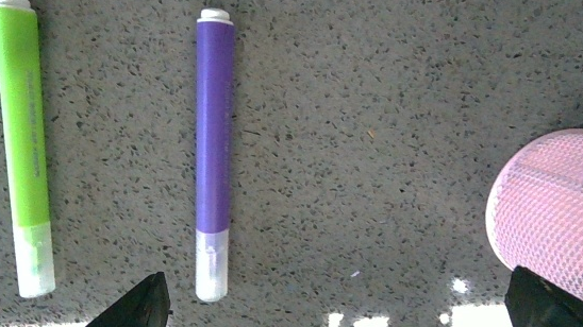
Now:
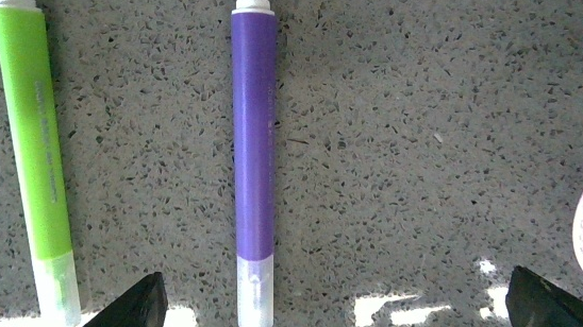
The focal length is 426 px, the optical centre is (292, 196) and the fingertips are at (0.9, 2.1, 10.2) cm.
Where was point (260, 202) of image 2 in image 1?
[217, 181]
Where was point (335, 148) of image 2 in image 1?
[283, 139]
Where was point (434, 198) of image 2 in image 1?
[368, 185]
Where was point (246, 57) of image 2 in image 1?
[207, 59]
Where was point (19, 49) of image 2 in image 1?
[14, 43]
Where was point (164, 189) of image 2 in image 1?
[134, 170]
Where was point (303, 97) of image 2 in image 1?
[257, 95]
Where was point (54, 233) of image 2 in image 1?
[34, 204]
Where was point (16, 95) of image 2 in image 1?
[8, 82]
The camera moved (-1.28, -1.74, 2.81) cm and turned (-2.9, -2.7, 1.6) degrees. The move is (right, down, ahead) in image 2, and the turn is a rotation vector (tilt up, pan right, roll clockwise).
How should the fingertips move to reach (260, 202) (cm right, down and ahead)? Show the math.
Match in image 1: (217, 181)
Lens distortion: small
With the camera's turn undone = (217, 181) rotated by (2.9, 2.7, -1.6) degrees = (237, 161)
Disparity in y = 161 − 202 = -41 px
Pixels from centre = 161 − 196 = -35 px
Depth = (focal length × move down − pixels from centre × move ahead) ÷ disparity = (426 × (-1.74) − (-35) × 2.81) ÷ (-41) = (-741.24 − (-98.35)) ÷ (-41) = -642.89 ÷ (-41) = 15.7 cm
Right of the camera = (x − centre x) × depth ÷ focal length = (260 − 292) × 15.7 ÷ 426 = -1.2 cm
Down from the camera = (y − centre y) × depth ÷ focal length = (202 − 196) × 15.7 ÷ 426 = 0.2 cm
From the fingertips = (right, down, depth) − fingertips = (-1.2, 0.2, 15.7) − (0.9, 2.1, 10.2) = (-2.1, -1.9, 5.5) cm
Between the fingers? no
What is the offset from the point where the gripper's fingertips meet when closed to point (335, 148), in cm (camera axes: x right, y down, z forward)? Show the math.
Match in image 1: (283, 139)
Lens distortion: small
With the camera's turn undone = (283, 139) rotated by (2.9, 2.7, -1.6) degrees = (301, 117)
Disparity in x = 301 − 335 = -34 px
Pixels from centre = 301 − 292 = 9 px
Depth = (focal length × move right − pixels from centre × move ahead) ÷ disparity = (426 × (-1.28) − 9 × 2.81) ÷ (-34) = (-545.28 − 25.29) ÷ (-34) = -570.57 ÷ (-34) = 16.8 cm
Right of the camera = (x − centre x) × depth ÷ focal length = (335 − 292) × 16.8 ÷ 426 = 1.7 cm
Down from the camera = (y − centre y) × depth ÷ focal length = (148 − 196) × 16.8 ÷ 426 = -1.9 cm
From the fingertips = (right, down, depth) − fingertips = (1.7, -1.9, 16.8) − (0.9, 2.1, 10.2) = (0.8, -4.0, 6.6) cm
Between the fingers? no
